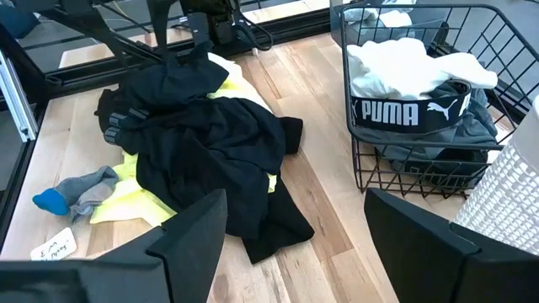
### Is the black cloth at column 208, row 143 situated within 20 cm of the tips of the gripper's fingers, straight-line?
No

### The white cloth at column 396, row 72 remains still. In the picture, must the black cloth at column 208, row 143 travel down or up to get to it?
Up

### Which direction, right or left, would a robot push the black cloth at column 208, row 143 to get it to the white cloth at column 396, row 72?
Right

